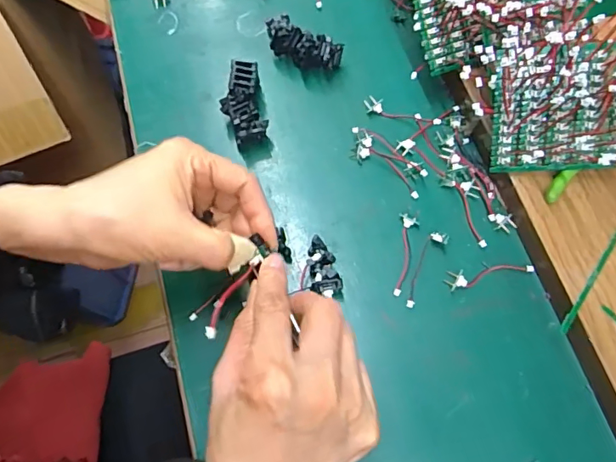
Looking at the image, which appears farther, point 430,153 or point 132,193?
point 430,153

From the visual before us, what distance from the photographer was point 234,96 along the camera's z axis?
37.3 cm

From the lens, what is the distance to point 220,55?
1.374 feet

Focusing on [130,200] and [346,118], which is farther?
[346,118]

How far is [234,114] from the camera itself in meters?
0.370

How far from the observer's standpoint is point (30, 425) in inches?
16.44

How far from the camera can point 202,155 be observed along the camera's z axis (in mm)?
269

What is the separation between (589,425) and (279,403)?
0.213 metres

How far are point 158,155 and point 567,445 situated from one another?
300 mm

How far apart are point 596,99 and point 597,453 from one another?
222 millimetres

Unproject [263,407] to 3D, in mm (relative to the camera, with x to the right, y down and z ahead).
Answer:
(-19, 77, 215)

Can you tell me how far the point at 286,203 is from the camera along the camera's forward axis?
1.198 ft

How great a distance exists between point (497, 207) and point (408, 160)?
0.075m

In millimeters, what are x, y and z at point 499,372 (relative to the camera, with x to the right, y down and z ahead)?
(126, 93, 318)

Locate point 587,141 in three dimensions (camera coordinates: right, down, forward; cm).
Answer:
(18.8, -6.0, 31.8)

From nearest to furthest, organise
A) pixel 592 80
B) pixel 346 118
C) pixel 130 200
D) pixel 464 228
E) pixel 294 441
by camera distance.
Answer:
1. pixel 294 441
2. pixel 130 200
3. pixel 592 80
4. pixel 464 228
5. pixel 346 118

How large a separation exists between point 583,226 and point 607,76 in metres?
0.099

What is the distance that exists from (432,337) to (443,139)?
6.05 inches

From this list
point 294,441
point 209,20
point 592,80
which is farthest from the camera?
point 209,20

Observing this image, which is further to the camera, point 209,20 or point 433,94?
point 209,20

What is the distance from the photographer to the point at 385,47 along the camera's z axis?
41.5 cm

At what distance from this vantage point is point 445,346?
1.062ft

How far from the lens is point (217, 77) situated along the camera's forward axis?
1.346 feet
